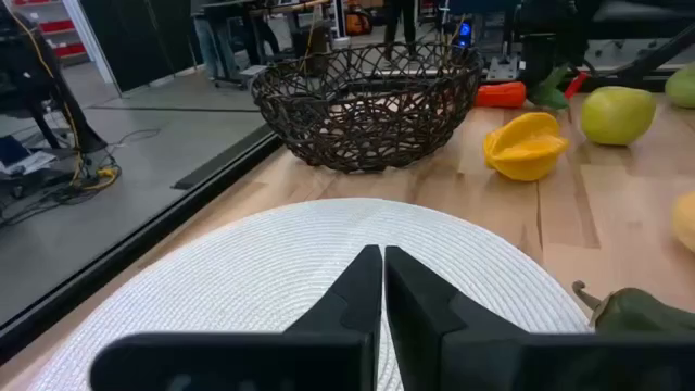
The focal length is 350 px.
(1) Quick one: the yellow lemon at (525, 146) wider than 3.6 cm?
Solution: Yes.
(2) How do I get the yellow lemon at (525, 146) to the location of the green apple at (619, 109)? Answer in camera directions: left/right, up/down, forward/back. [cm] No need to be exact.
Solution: Right 13 cm, up 5 cm, forward 3 cm.
